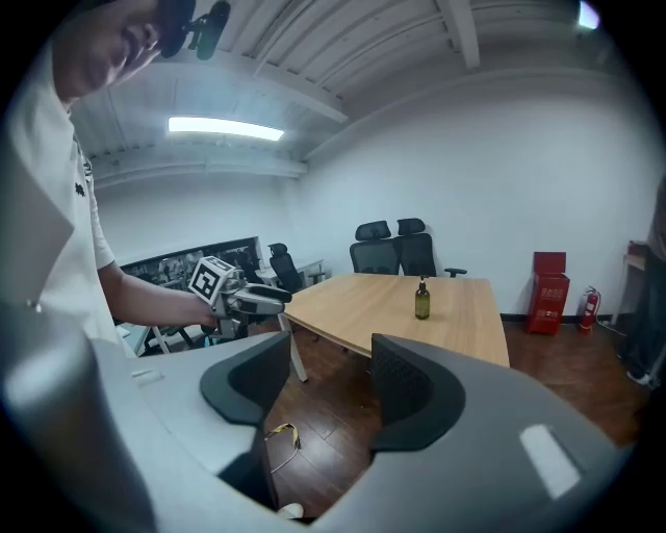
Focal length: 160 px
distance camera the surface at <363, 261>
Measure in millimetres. 1081 millimetres
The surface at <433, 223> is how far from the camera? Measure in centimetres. 115.9 centimetres
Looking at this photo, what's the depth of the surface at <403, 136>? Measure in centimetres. 110.5 centimetres
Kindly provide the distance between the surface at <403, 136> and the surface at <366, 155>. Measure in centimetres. 39.5 centimetres
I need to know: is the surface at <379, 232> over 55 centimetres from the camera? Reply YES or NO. YES
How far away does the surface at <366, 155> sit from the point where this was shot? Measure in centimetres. 137.2 centimetres
